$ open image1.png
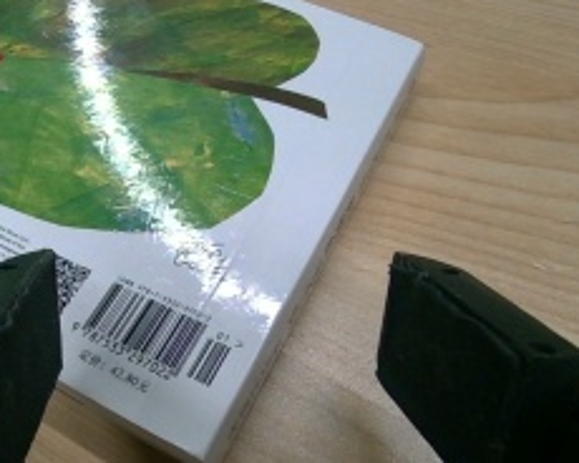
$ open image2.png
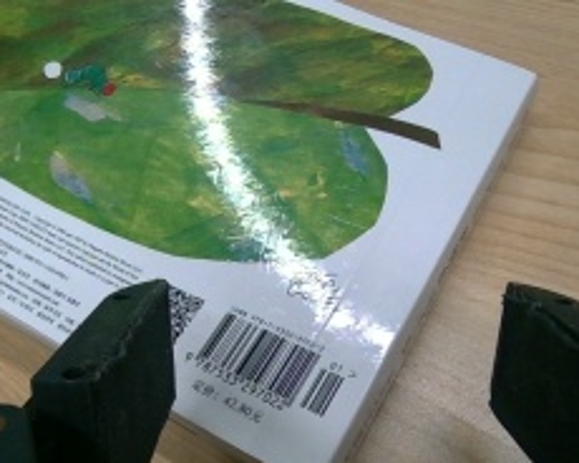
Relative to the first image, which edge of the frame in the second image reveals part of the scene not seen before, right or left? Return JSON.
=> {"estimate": "left"}
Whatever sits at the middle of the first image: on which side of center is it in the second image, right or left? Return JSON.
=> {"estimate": "right"}
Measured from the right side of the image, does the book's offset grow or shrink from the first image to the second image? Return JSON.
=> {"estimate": "shrink"}
